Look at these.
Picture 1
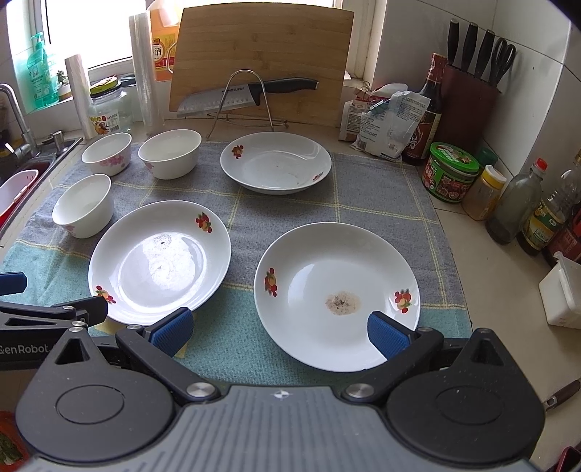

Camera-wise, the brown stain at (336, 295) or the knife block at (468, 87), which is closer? the brown stain
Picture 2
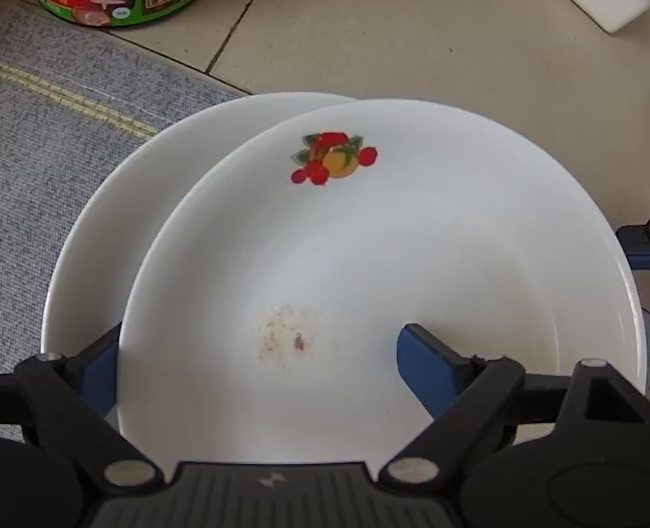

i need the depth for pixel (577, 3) 28.6 centimetres
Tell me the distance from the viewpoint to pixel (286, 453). 14.3 centimetres
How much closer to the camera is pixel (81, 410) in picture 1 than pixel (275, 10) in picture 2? 17.0 centimetres
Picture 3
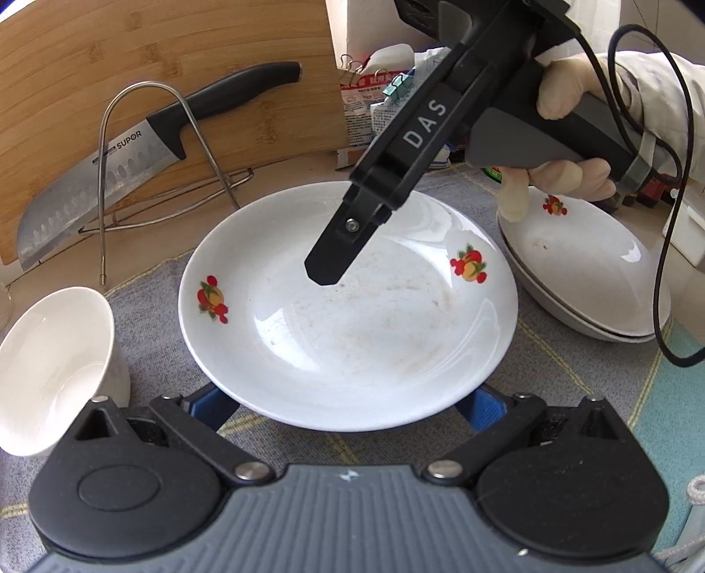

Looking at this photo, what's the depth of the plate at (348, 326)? 17.3 centimetres
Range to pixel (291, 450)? 15.4 centimetres
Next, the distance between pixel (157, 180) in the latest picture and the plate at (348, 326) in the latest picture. 19.9 centimetres
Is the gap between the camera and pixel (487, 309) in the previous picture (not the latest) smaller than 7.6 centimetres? no
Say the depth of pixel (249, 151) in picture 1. 46.8 centimetres
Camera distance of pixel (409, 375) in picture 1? 6.3 centimetres
